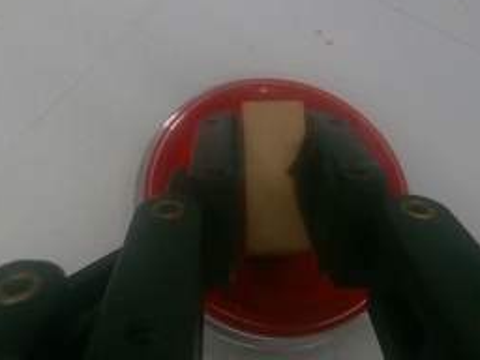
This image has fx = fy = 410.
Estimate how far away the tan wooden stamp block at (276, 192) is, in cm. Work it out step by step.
Physical size ≈ 3.5 cm
Edge pixels: (275, 101), (277, 255)
Size in the image = sqrt((277 - 275)^2 + (255 - 101)^2) = 154 px
Depth = focal length * physical size / size in the image = 410 * 3.5 / 154 = 9.3 cm
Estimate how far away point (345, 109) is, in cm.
12.8
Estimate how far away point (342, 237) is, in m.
0.075
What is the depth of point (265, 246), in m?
0.087
